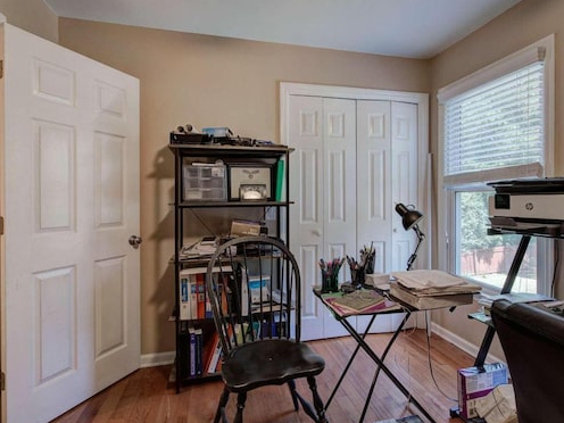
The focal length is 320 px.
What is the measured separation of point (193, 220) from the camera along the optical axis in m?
2.41

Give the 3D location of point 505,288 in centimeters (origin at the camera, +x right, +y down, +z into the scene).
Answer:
(126, 43, 174)

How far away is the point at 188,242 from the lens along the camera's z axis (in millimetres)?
2423

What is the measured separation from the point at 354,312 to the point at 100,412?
1624 mm

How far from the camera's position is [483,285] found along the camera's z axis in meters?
2.33

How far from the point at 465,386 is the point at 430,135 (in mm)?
2022

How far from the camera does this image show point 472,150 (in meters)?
2.39

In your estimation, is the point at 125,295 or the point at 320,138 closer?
the point at 125,295

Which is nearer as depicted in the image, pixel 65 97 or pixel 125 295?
pixel 65 97

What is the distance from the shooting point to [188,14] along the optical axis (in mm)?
2145

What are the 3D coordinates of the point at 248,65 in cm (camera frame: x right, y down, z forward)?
(-26, -117, 249)

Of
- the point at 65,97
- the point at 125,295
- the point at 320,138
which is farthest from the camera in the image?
the point at 320,138

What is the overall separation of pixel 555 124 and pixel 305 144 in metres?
1.64

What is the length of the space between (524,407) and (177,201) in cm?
186

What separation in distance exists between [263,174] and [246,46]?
1094 millimetres

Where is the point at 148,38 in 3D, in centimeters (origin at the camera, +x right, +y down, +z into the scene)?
(-99, -129, 233)

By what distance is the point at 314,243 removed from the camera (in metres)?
2.67

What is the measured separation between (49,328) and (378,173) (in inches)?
100

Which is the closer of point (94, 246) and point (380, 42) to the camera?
point (94, 246)

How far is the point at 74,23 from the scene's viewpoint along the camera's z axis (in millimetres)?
2224

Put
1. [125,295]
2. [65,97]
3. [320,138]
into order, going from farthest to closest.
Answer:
[320,138] → [125,295] → [65,97]

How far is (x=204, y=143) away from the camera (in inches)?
80.5

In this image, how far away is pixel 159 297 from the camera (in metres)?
2.43
